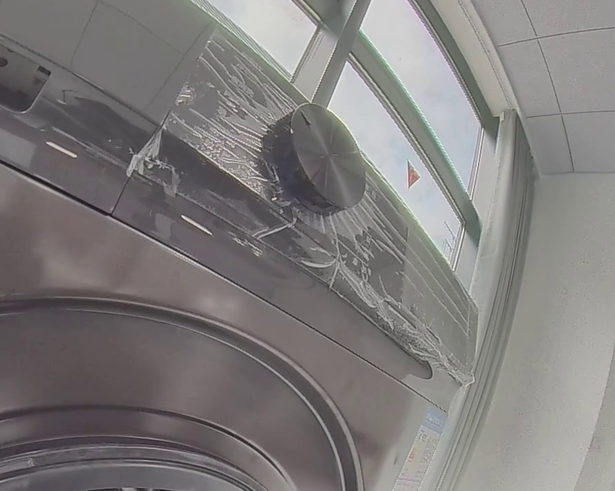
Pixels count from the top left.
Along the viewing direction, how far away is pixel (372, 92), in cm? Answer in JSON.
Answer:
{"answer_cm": 146.2}
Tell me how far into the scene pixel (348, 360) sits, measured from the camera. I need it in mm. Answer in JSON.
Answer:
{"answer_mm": 233}
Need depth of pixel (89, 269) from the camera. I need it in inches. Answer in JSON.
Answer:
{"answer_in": 5.0}
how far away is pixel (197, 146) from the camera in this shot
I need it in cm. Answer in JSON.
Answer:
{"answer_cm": 15.3}
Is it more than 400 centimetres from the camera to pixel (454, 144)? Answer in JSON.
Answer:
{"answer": false}
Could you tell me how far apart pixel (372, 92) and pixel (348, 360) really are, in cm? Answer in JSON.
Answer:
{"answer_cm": 142.7}
